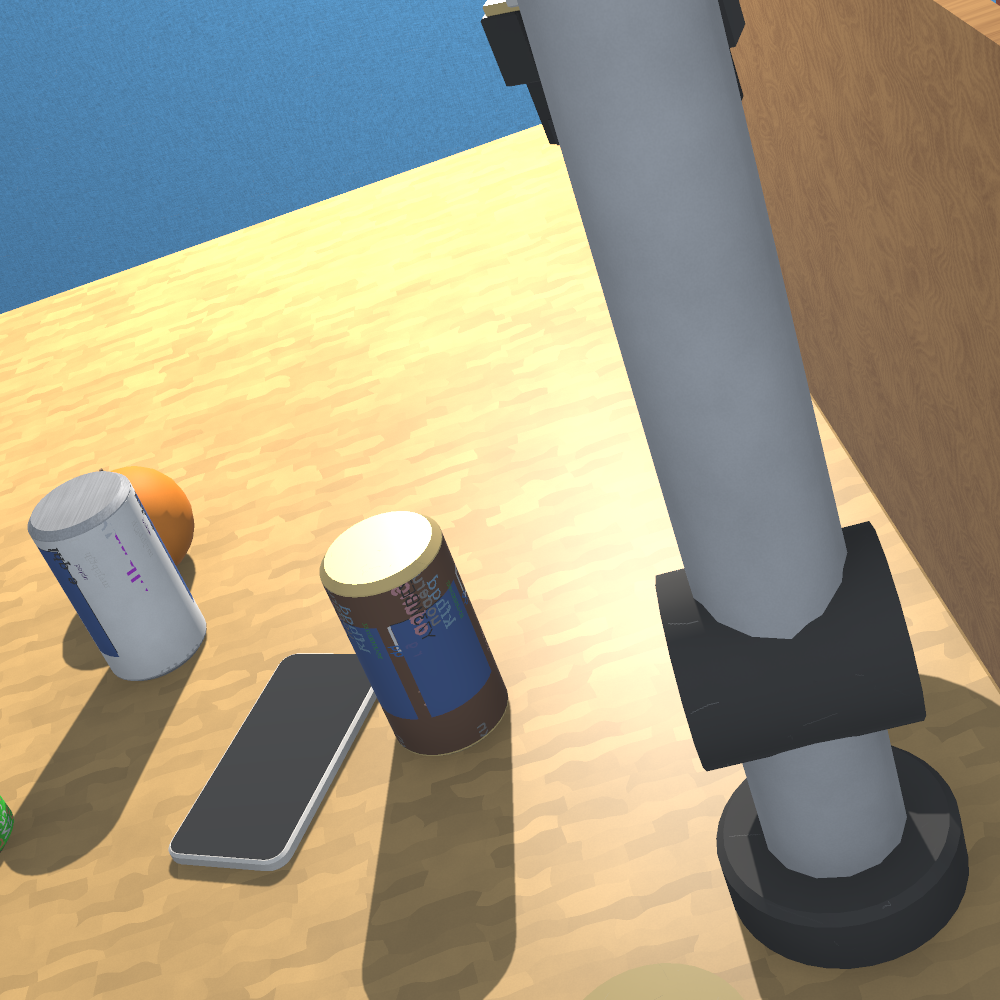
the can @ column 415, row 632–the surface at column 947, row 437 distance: 486 mm
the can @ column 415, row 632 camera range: 751 mm
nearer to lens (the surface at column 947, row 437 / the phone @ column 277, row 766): the phone @ column 277, row 766
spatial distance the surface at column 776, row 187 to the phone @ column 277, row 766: 795 mm
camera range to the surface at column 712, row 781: 730 mm
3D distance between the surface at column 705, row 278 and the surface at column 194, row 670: 548 mm
